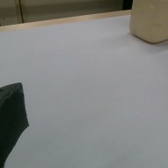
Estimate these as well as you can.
### i need the depth for the cream square cup at pixel (157, 9)
33.0 centimeters

### How far from the cream square cup at pixel (157, 9) is the spot at (163, 120)?
21.6 centimeters

### Estimate the distance from the camera to the spot at (41, 63).
30.1 centimeters

### Along the viewing direction, how far away is the spot at (21, 145)?
18.4 centimeters

